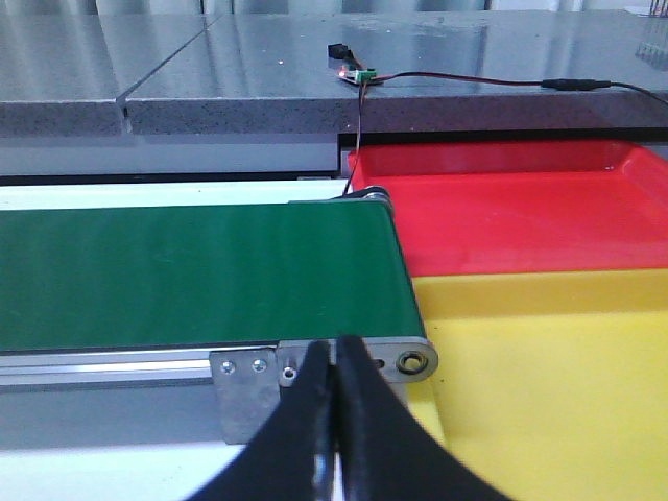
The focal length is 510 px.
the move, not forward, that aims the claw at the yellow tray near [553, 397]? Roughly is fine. right: 130 millimetres, down: 128 millimetres
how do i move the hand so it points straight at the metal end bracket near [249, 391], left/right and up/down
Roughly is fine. left: 46 millimetres, down: 96 millimetres
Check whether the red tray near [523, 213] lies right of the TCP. yes
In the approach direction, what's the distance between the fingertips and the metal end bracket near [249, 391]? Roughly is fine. 123 millimetres
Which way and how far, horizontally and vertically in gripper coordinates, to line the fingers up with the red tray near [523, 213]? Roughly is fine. right: 185 millimetres, down: 85 millimetres
